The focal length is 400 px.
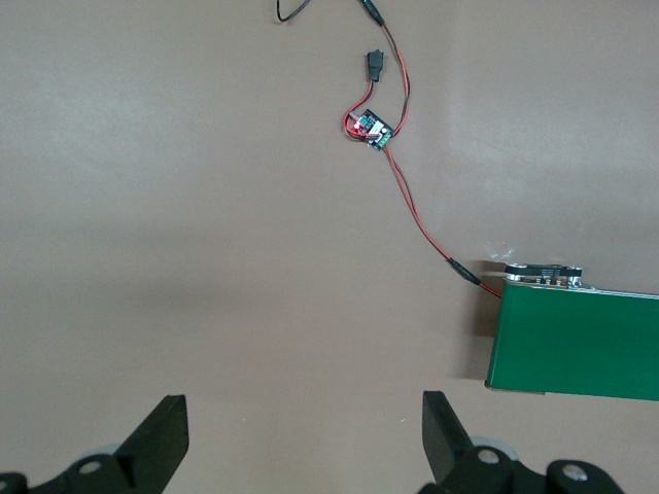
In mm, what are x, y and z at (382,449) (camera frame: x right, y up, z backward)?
(81, -320, -642)

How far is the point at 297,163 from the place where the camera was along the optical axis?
563mm

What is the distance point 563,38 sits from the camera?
541 millimetres

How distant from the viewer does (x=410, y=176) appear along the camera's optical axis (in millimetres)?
570

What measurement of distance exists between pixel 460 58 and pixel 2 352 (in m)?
0.796

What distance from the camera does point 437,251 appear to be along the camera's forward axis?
589 millimetres

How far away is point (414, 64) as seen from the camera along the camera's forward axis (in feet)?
1.783

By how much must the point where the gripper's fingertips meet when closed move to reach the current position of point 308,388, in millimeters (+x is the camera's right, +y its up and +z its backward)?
(-28, -152, -457)

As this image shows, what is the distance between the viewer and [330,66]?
54.1 cm

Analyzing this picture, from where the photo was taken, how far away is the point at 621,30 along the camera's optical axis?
0.541 meters

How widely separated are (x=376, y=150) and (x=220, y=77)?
235 mm

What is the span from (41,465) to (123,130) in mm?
545

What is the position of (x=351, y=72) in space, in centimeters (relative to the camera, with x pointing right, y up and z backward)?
(2.6, 24.5, -54.3)

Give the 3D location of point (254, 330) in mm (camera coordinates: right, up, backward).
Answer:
(-118, -120, -604)

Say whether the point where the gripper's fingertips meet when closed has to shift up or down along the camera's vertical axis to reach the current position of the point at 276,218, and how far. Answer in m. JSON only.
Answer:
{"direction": "up", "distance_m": 0.109}

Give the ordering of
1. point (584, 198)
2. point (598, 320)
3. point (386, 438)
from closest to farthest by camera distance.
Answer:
point (598, 320) < point (584, 198) < point (386, 438)

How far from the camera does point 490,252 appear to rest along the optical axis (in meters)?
0.591

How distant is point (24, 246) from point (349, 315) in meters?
0.484

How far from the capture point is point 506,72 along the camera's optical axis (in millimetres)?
548

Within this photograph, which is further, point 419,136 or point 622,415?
point 622,415

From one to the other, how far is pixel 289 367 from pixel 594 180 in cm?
53.1

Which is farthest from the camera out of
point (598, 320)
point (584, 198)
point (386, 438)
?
point (386, 438)

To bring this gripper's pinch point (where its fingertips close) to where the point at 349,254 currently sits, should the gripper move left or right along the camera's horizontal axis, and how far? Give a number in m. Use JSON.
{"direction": "right", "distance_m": 0.035}

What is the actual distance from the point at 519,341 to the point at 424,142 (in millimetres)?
305

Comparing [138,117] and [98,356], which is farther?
[98,356]

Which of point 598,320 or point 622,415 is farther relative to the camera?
point 622,415

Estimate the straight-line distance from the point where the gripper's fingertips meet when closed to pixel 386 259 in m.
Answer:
0.438
